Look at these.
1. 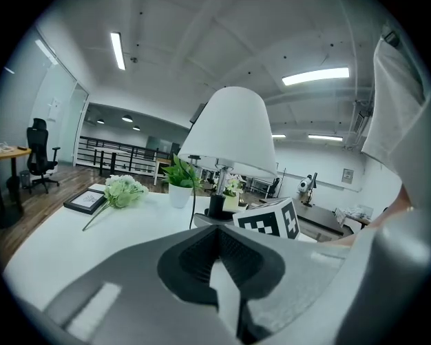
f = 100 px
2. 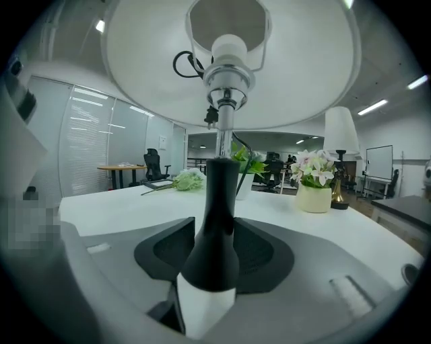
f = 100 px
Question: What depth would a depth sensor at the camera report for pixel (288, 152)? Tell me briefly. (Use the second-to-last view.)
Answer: Its depth is about 4.41 meters.

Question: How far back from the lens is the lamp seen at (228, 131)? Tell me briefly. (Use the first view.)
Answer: I'd estimate 0.14 meters.

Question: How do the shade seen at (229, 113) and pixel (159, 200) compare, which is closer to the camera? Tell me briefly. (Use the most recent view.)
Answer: It looks like the shade seen at (229, 113) is nearer.

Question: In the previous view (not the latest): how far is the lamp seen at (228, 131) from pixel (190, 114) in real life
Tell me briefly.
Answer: Around 4.19 meters.

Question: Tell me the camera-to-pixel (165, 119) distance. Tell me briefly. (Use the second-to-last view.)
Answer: That's 3.19 meters.

